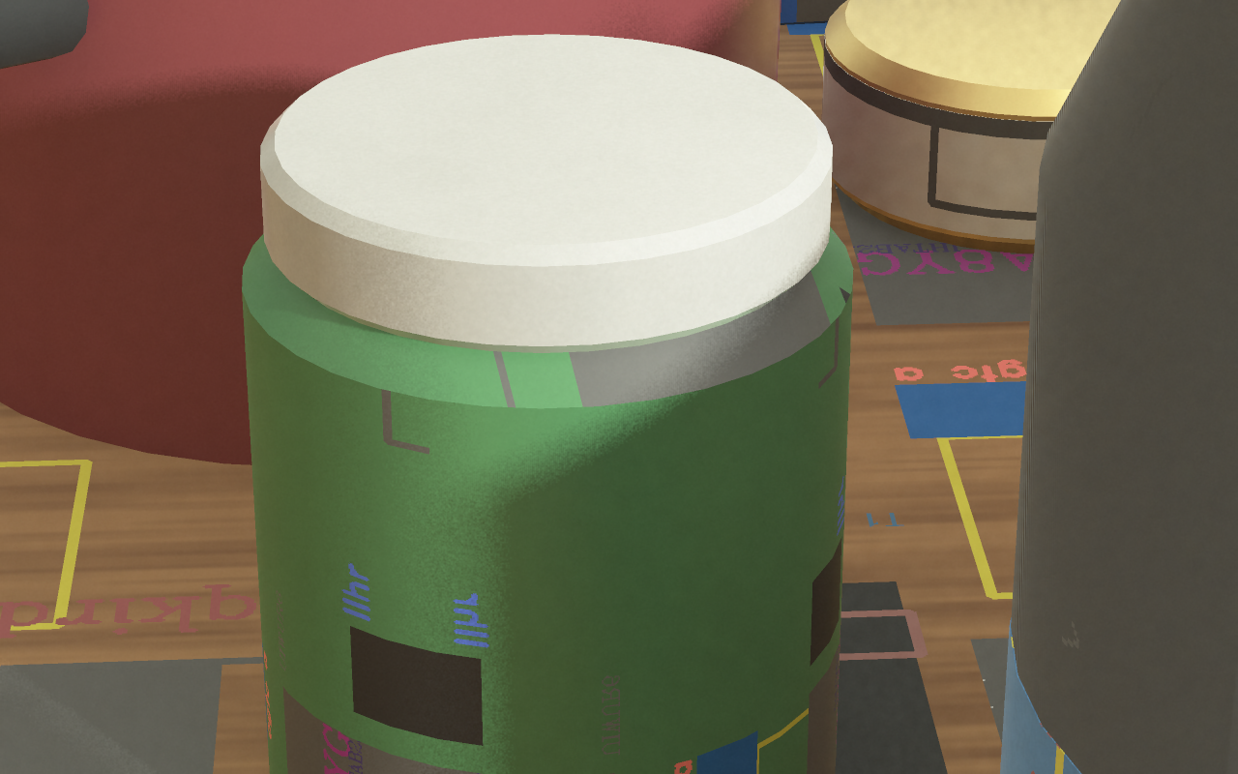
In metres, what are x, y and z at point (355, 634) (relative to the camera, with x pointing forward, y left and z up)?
(0.438, 0.035, -0.033)

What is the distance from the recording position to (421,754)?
440 millimetres

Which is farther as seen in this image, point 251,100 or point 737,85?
point 251,100

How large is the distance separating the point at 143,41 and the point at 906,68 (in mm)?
173

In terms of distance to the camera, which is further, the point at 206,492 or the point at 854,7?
the point at 854,7

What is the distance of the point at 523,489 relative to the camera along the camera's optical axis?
16.46 inches

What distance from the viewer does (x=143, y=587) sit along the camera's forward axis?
21.23 inches

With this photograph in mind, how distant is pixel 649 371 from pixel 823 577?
51mm

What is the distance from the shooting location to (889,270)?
25.53 inches

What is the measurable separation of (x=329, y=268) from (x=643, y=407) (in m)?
0.04

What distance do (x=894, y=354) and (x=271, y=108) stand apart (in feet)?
0.45

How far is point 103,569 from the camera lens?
54.5 cm

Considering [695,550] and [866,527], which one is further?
[866,527]

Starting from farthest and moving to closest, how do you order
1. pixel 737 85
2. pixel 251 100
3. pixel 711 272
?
1. pixel 251 100
2. pixel 737 85
3. pixel 711 272

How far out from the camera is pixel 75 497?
56.6 centimetres

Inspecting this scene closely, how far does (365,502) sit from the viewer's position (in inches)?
16.81

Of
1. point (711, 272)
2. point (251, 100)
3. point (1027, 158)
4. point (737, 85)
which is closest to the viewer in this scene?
point (711, 272)

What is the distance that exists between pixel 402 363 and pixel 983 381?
8.27 inches

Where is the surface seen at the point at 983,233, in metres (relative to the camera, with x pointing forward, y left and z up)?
(0.651, -0.072, 0.030)

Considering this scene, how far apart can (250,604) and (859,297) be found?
15.7 centimetres

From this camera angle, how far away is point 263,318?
0.43 m

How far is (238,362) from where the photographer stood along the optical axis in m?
0.57

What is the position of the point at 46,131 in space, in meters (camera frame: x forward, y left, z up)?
(0.558, 0.097, 0.043)
